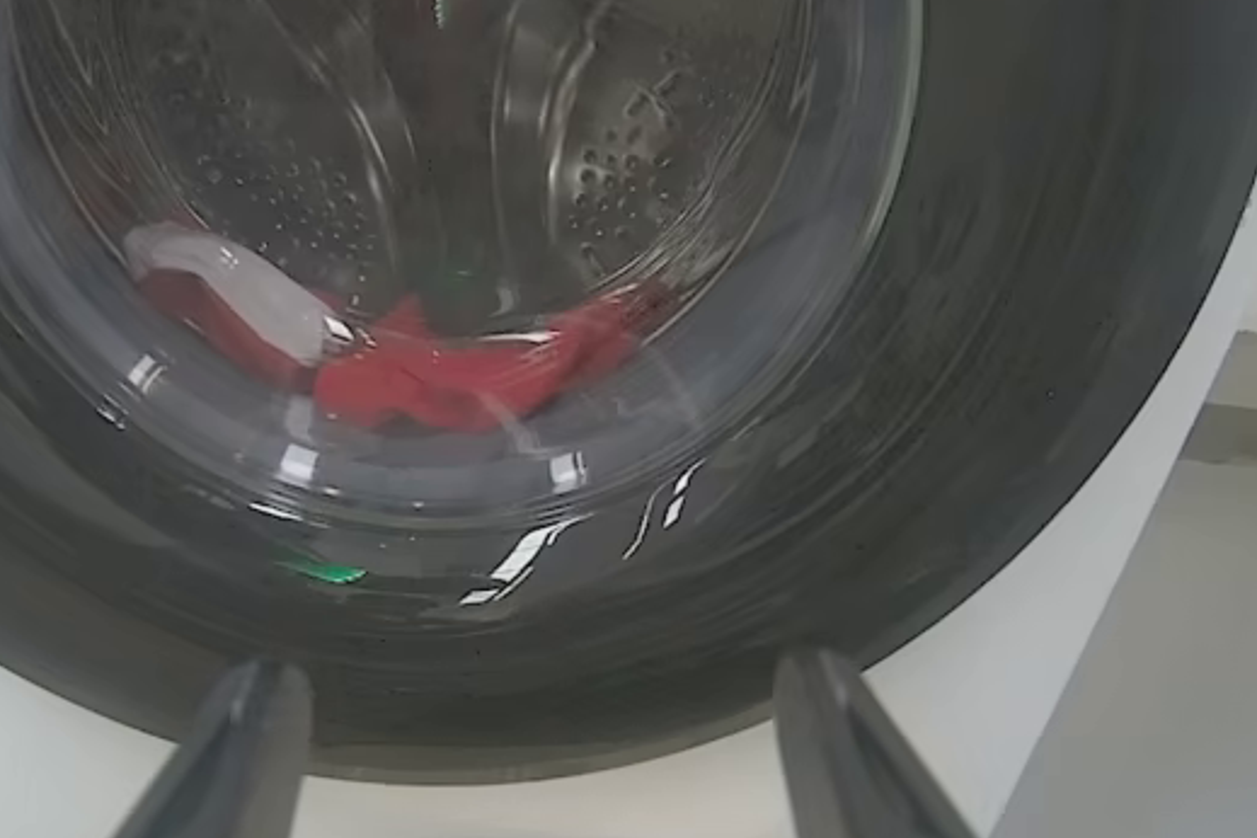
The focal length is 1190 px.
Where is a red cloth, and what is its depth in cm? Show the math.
Position in the image: (458, 386)
Edge pixels: (319, 369), (629, 356)
Size in pixels = √((629 - 319)² + (369 - 356)²) = 310 px
Real size ≈ 12.2 cm
Distance from the camera = focal length · real size / size in pixels = 1190 · 12.2 / 310 = 46.8 cm
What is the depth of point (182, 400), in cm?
42.5
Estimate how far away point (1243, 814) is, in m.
0.78
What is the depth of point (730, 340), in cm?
41.4
